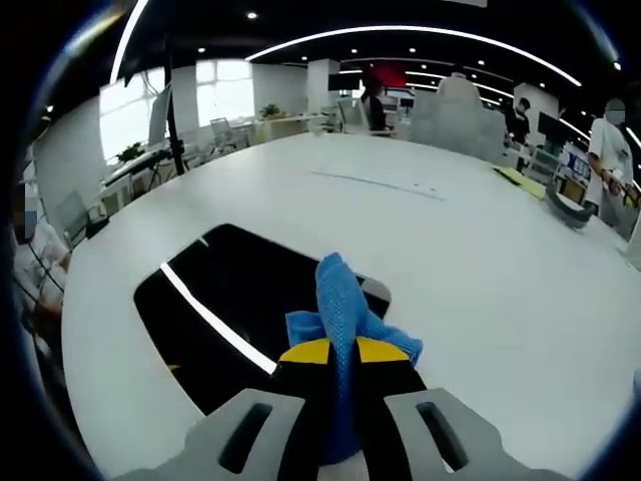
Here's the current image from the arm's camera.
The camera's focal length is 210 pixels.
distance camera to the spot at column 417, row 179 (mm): 392
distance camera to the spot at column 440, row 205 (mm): 298
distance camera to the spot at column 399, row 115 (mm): 2418
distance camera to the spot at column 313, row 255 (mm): 208
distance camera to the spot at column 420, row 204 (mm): 297
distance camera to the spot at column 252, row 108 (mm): 4332
